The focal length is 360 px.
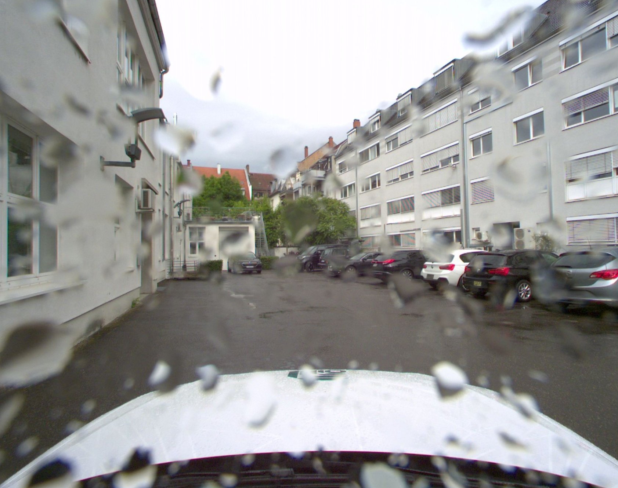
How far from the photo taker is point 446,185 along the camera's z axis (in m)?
26.5

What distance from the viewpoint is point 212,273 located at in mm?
19505

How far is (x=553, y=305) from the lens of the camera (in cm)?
853

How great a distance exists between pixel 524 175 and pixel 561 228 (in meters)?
3.80

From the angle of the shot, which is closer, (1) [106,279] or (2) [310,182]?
(1) [106,279]

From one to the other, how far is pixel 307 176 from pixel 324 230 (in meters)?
14.7

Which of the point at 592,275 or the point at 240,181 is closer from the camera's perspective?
the point at 592,275

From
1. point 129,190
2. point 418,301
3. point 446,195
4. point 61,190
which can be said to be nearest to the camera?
point 61,190

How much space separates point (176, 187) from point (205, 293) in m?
13.7

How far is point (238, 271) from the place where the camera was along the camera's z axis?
23.1 m

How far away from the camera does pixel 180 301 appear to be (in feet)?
34.2

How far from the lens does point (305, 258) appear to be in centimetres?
2497

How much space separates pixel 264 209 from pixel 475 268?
110ft

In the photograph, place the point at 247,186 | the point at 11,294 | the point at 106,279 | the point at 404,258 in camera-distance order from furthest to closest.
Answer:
the point at 247,186 > the point at 404,258 > the point at 106,279 > the point at 11,294

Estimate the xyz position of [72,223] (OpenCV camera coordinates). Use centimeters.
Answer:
(-388, -33, 585)

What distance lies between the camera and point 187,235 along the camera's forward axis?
28.8m

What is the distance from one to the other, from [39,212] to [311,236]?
110 feet

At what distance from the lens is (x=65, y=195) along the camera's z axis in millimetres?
5835

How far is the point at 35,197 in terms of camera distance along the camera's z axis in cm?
495

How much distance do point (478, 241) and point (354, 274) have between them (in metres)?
9.87

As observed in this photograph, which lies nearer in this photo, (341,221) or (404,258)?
(404,258)

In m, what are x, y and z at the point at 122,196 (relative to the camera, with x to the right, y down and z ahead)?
(-4.83, -1.22, 9.20)

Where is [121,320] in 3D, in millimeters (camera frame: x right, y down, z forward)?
(-3983, 1604, 7610)
